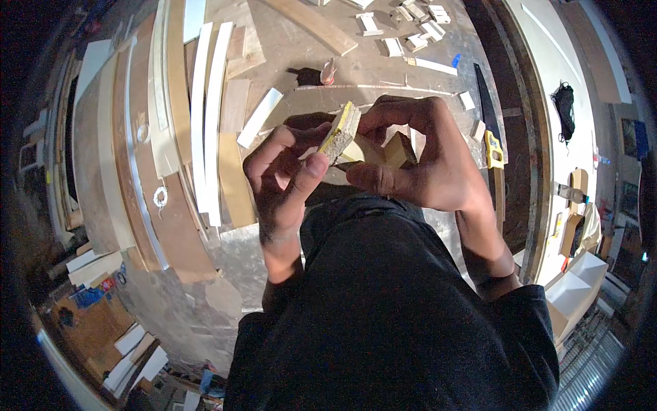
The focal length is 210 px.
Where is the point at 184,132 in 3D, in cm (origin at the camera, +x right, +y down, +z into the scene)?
(-48.0, -23.3, 53.0)

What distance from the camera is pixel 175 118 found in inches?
19.88

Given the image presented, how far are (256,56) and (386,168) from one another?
0.639m

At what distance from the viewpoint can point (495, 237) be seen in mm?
184

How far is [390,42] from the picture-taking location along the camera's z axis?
50.2 centimetres

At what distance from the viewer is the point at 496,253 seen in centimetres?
20.6

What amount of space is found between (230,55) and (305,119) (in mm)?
576

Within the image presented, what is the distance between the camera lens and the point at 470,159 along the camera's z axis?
142 mm

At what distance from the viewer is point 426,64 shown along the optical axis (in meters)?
0.532

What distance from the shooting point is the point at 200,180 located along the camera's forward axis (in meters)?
0.573

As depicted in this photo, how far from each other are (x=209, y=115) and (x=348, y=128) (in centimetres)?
57.7

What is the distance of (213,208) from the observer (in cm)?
60.4

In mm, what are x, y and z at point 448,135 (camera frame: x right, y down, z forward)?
(86, -51, 134)

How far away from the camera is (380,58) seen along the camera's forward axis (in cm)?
53.4

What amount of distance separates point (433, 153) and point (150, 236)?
2.984 feet

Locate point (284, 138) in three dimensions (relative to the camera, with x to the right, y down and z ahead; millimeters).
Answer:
(-40, -54, 166)
